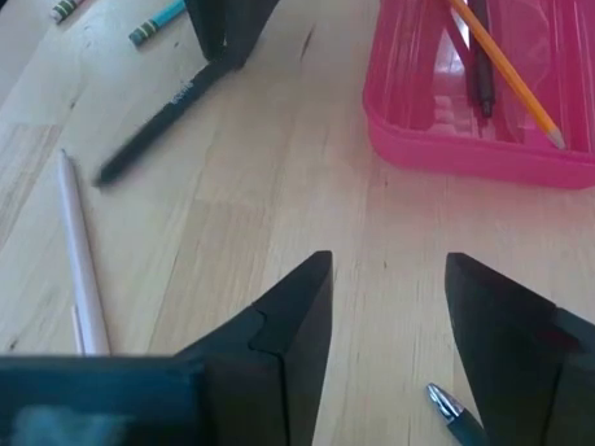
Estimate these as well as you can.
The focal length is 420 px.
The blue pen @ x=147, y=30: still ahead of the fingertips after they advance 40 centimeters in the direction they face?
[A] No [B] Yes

A

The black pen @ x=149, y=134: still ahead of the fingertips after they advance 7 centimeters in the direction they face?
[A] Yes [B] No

A

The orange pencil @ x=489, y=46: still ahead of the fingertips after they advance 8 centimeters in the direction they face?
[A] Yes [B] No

A

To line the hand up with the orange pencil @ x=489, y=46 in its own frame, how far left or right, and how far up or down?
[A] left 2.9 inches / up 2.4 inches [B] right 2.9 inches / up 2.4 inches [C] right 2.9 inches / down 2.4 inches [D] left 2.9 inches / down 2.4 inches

B

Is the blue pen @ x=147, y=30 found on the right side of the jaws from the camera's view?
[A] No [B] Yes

A

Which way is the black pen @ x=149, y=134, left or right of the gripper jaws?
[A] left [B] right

A

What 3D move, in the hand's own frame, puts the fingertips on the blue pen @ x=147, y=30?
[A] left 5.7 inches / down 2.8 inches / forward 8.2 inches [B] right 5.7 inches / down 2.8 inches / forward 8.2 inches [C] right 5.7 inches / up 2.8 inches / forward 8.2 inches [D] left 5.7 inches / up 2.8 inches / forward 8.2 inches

D

